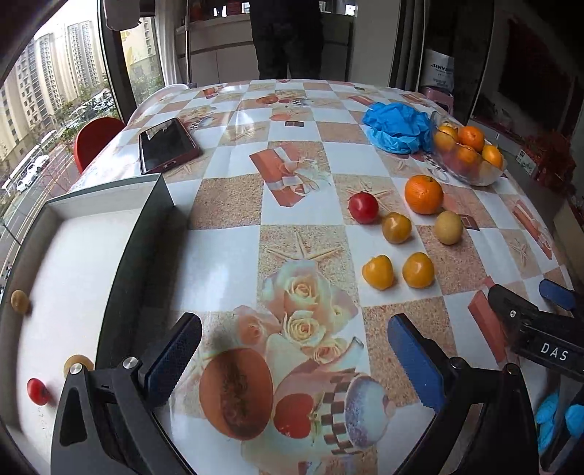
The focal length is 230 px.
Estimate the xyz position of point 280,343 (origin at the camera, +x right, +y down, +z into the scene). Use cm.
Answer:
(-0.8, 5.2, 11.7)

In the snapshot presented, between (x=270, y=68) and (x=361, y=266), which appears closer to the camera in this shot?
(x=361, y=266)

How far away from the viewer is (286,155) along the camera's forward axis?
0.729ft

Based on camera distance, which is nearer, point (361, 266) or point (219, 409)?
point (219, 409)

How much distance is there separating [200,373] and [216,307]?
0.04 meters

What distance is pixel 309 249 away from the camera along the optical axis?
0.506 feet

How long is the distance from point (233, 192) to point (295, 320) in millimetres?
124

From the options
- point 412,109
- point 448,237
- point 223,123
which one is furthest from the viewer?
point 223,123

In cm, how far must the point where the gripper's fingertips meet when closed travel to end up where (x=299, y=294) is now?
1.0

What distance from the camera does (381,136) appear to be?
241mm

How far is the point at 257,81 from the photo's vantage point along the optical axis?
444 mm

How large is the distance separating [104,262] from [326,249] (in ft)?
0.60

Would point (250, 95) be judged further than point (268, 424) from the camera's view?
Yes

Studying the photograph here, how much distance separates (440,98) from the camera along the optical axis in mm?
1091

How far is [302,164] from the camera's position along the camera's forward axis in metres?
0.21

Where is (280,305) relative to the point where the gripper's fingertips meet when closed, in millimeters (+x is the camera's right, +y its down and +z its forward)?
(-8, -2, 0)

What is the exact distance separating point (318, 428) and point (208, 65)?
67.37 inches

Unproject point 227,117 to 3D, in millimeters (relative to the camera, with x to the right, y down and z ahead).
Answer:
(-104, -206, 296)

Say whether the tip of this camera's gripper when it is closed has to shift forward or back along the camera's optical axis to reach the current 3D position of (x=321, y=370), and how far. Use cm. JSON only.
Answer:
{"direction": "back", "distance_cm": 2.2}

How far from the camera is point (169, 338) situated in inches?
3.10

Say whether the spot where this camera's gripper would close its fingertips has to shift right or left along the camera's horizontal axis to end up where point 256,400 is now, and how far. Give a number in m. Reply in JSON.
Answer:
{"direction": "left", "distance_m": 0.020}

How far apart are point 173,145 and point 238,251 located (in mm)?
191

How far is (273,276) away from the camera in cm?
14.2

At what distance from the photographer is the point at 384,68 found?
101.5 cm

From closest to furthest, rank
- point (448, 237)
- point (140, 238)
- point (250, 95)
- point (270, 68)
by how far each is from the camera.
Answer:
1. point (140, 238)
2. point (448, 237)
3. point (250, 95)
4. point (270, 68)

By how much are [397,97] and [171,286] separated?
589mm

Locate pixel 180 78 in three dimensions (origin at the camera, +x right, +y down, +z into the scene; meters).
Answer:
(-0.774, -1.164, 1.049)
